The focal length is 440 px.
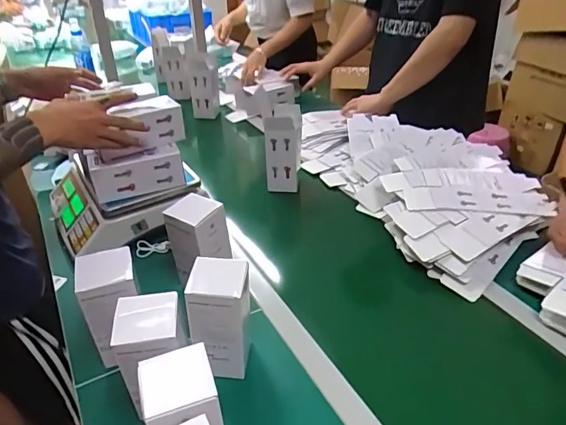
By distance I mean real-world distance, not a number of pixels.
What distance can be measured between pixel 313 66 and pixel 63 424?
1.23 metres

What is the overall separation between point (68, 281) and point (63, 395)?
0.23 m

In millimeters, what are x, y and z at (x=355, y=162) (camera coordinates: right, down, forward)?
(173, -118, 1056)

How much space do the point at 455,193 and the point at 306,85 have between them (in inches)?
30.45

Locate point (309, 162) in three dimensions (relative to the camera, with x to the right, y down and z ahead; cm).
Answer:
(7.2, -13.6, 120.8)

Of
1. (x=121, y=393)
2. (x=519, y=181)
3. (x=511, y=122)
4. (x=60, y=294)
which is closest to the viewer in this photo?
(x=121, y=393)

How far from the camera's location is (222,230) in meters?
0.72

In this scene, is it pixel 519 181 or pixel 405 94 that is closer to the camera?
pixel 519 181

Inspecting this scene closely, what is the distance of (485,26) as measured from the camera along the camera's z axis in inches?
44.35

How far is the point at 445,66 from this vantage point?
45.63 inches

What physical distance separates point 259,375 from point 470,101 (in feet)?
3.46

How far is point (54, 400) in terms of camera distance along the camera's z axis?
0.86m

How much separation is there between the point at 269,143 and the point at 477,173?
457 mm

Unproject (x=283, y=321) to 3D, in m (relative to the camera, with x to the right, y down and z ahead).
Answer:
(0.001, 0.178, 0.724)

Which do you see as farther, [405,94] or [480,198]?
[405,94]

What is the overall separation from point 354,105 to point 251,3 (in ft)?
1.82

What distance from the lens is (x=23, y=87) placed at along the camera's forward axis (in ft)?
2.93

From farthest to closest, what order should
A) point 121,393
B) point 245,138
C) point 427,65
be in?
1. point 245,138
2. point 427,65
3. point 121,393

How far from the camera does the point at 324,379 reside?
2.110 ft

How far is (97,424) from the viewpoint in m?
0.61

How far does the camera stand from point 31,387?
854 mm

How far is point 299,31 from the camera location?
1576mm

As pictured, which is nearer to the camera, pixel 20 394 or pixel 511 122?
pixel 20 394
